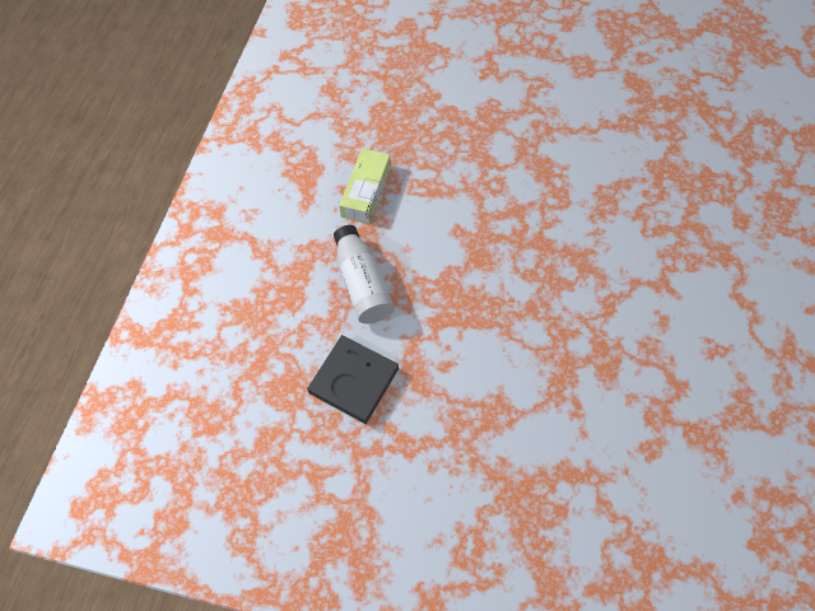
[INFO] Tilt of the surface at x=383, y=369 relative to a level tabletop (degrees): 1°
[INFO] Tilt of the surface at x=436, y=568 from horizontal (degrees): 0°
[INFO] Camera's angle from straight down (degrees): 26°
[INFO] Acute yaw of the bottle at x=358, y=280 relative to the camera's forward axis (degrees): 20°
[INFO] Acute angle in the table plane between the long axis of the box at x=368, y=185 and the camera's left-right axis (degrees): 74°
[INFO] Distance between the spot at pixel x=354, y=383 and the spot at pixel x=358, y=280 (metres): 0.119 m
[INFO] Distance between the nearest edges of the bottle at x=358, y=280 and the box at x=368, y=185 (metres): 0.024 m
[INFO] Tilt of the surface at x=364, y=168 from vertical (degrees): 90°
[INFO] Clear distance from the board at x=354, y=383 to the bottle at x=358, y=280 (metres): 0.024 m
